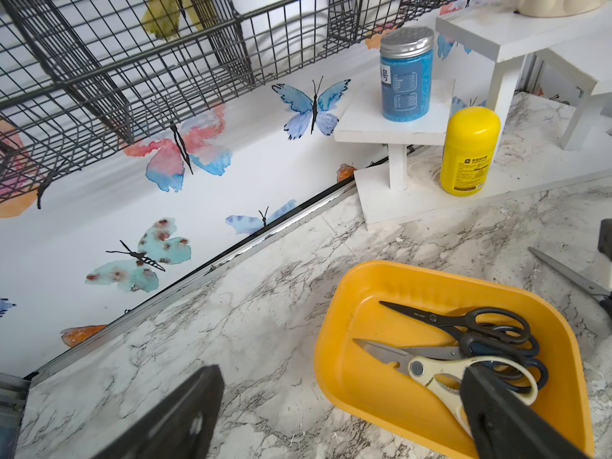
Aligning with the yellow bottle. Lateral correction? Vertical correction? (in centimeters) Reply in plain English. Answer: 18.8 centimeters to the right and 4.5 centimeters up in the gripper frame.
I need to line up with the blue jar. How far sideways? (in centimeters) Reply in plain English. Answer: 7.7 centimeters to the right to line up with the blue jar.
What's the left-right separation from the fingertips to the scissors located at x=419, y=367? (in centimeters) Tell me briefly. Answer: Roughly 9.3 centimeters to the right.
How deep is the scissors located at x=419, y=367 relative to the fingertips, in the gripper's pointing direction? (in centimeters) Tell me briefly. Answer: Around 14.1 centimeters to go.
What's the remaining forward stroke to the blue jar? (in centimeters) Tell me briefly. Answer: The blue jar: 29.0 centimeters.
